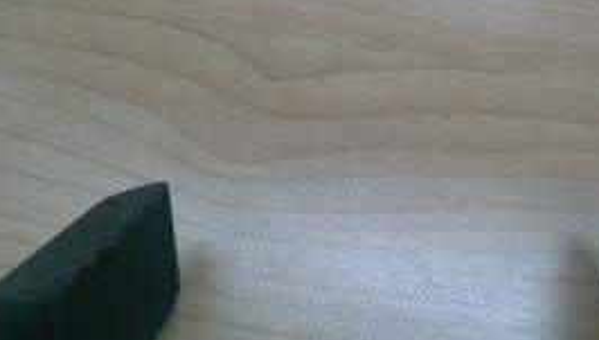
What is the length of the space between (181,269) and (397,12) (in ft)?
0.291

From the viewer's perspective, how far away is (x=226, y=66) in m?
0.132

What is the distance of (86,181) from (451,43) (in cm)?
9.8

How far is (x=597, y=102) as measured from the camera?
0.383 ft

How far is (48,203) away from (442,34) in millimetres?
107

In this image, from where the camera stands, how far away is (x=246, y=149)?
4.72 inches

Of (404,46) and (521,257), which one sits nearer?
(521,257)

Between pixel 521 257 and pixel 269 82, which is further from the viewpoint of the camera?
pixel 269 82

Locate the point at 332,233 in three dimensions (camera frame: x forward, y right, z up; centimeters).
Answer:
(10.8, 0.8, -1.4)

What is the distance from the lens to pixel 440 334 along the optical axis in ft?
0.314

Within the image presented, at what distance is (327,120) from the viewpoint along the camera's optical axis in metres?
0.122

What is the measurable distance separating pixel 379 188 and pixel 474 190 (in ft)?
0.072

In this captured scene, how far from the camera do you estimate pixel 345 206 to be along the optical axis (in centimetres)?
11.1

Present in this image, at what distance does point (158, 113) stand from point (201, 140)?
0.014 meters

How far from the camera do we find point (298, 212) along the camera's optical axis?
0.364ft

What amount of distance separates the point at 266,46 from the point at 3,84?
0.226 ft

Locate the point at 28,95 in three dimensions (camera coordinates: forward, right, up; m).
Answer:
(0.133, -0.069, 0.019)

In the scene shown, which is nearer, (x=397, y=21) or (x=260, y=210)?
(x=260, y=210)

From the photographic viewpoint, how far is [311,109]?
12.3 centimetres

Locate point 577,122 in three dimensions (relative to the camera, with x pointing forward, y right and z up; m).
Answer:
(0.115, 0.069, 0.012)

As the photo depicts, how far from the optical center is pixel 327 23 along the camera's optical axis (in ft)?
0.446
